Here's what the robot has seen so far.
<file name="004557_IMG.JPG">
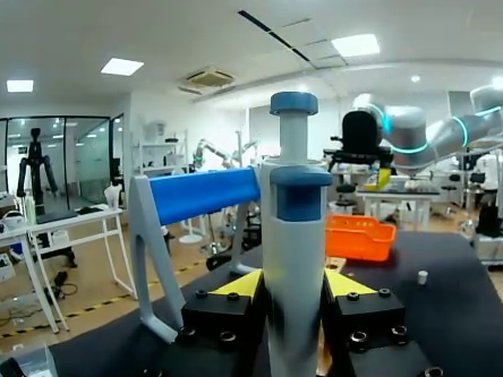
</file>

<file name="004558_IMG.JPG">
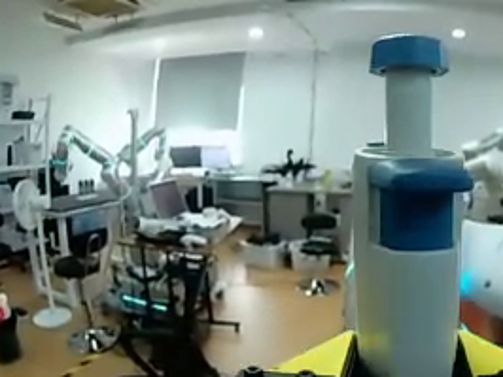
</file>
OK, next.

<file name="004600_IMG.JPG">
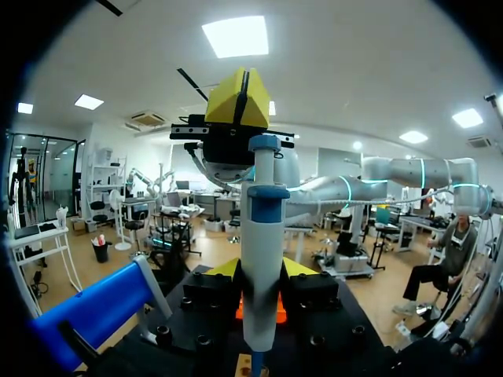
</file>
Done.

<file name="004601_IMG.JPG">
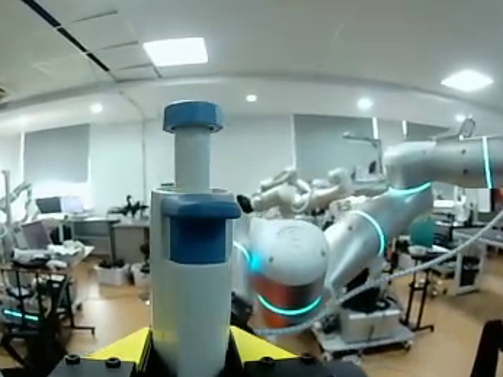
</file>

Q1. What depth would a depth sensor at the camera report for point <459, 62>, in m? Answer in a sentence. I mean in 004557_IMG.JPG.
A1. I'd estimate 2.29 metres.

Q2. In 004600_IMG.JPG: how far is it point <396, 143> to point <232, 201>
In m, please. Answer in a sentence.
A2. They're about 4.72 metres apart.

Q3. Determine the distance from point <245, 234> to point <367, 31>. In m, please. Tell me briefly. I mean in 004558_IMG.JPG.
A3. Roughly 2.94 metres.

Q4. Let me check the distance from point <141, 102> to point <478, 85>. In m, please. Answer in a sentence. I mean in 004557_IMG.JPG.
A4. It's about 6.95 metres.

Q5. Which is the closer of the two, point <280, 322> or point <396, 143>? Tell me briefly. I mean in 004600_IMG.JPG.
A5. Should be point <280, 322>.

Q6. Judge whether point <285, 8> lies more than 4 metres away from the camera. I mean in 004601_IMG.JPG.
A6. no

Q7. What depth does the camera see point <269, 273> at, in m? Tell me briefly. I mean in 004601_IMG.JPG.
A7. 0.37 metres from the camera.

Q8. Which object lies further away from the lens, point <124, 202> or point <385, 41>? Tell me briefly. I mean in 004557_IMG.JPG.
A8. Probably point <124, 202>.

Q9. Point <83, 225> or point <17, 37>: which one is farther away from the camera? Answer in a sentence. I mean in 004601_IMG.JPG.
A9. Point <83, 225> is the farther one.

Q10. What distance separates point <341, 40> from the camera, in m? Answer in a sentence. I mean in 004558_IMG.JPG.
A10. It's roughly 4.73 metres from the lens.

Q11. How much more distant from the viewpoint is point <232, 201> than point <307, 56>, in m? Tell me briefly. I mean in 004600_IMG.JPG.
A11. Looks like 2.70 metres.

